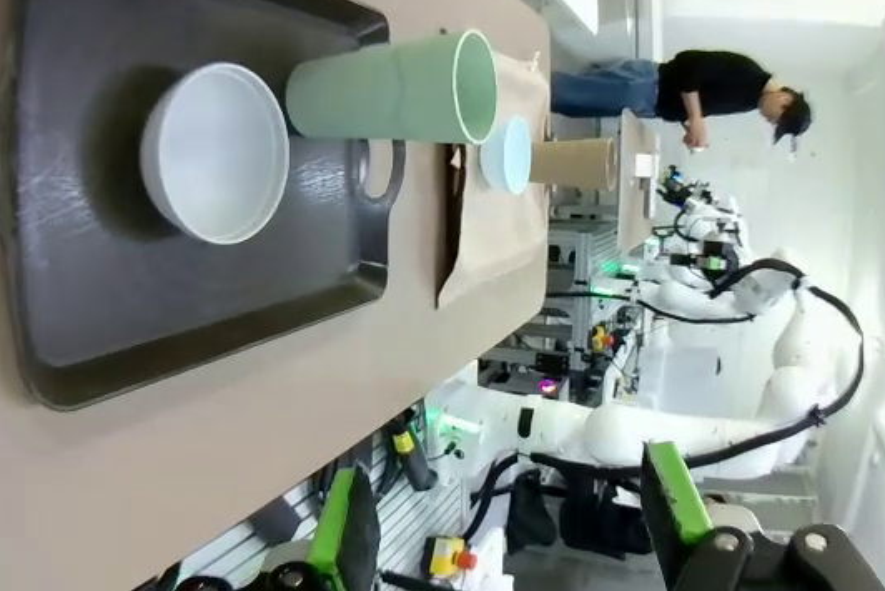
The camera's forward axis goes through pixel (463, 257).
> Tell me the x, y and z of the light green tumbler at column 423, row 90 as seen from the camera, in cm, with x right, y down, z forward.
(-3.4, -12.9, 45.4)
